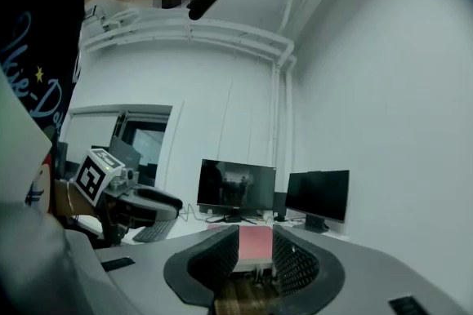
Determine the length of the monitor at <229, 185>. Round it. Reply in plain English.
Somewhere around 0.62 m.

Would you mind estimating how wide the monitor at <229, 185> is? Round it. Reply in plain English.
0.37 m, roughly.

